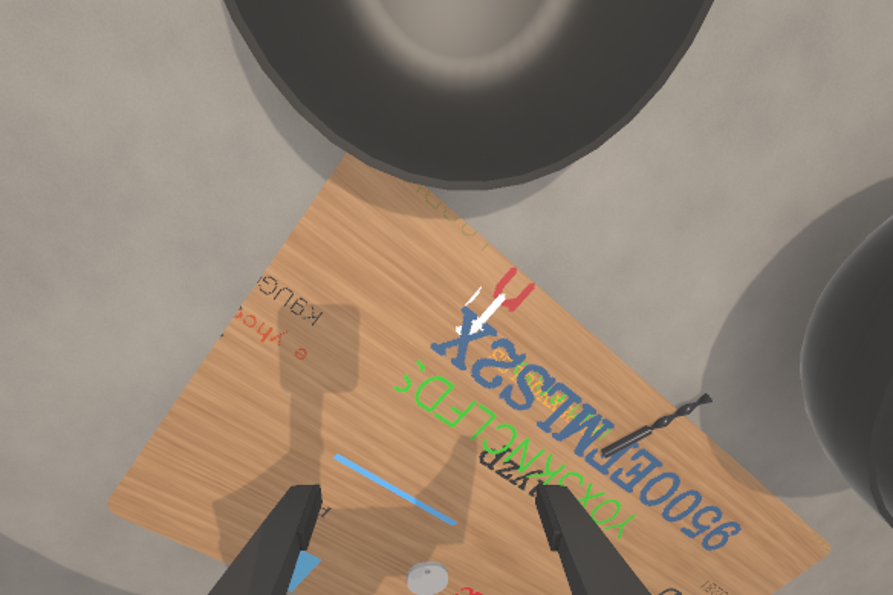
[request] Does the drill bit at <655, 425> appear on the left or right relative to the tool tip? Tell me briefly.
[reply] I'd say right.
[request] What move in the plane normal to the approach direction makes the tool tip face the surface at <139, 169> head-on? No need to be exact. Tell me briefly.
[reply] Just 12cm to the left and 10cm up.
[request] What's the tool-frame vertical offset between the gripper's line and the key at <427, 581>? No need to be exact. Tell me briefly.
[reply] I'd say 14cm down.
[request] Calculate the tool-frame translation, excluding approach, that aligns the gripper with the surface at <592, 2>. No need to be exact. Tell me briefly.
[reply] Move 6cm to the right and 16cm up.
